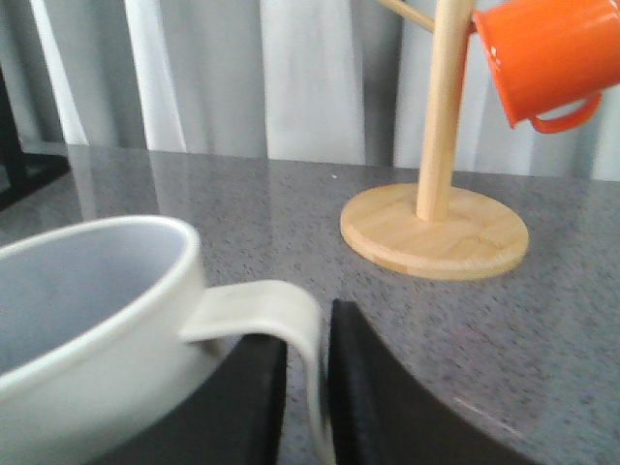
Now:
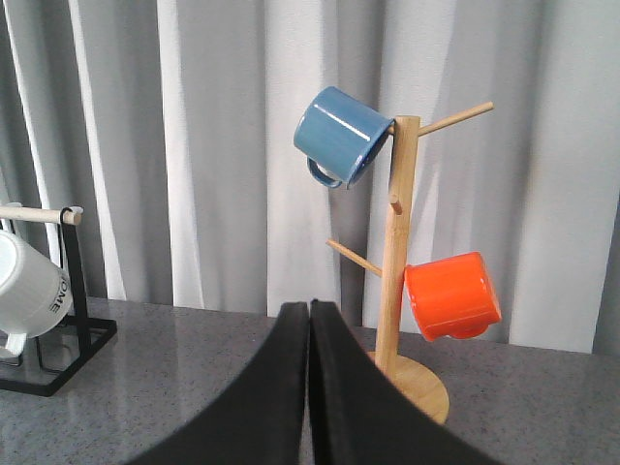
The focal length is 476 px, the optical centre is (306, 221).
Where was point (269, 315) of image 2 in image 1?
[271, 157]
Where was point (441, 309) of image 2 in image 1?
[543, 59]
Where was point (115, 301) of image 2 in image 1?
[72, 145]
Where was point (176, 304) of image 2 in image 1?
[151, 148]
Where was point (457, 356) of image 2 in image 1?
[527, 190]
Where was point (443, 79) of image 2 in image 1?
out of view
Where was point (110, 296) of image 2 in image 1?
[68, 142]
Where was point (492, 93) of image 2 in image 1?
out of view
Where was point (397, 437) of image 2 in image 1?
on the gripper
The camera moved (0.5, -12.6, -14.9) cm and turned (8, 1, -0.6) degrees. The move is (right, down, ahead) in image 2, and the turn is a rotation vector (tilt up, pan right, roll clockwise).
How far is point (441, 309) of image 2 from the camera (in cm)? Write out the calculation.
In image 1: (543, 59)
Lens distortion: small
With the camera's turn undone = (543, 59) rotated by (-8, -1, 0.6) degrees = (526, 134)
Shift in y = 134 − 309 = -175 px
Pixels from centre = 134 − 221 = -87 px
Depth = (focal length × move down − pixels from centre × move ahead) / shift = (476 × (-12.6) − (-87) × (-14.9)) / (-175) = (-5997.6 − 1296.3) / (-175) = -7293.9 / (-175) = 41.7 cm
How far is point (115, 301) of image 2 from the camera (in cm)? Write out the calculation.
In image 1: (72, 145)
Lens distortion: small
With the camera's turn undone = (72, 145) rotated by (-8, -1, 0.6) degrees = (65, 209)
Shift in y = 209 − 301 = -92 px
Pixels from centre = 209 − 221 = -12 px
Depth = (focal length × move down − pixels from centre × move ahead) / shift = (476 × (-12.6) − (-12) × (-14.9)) / (-92) = (-5997.6 − 178.8) / (-92) = -6176.4 / (-92) = 67.1 cm
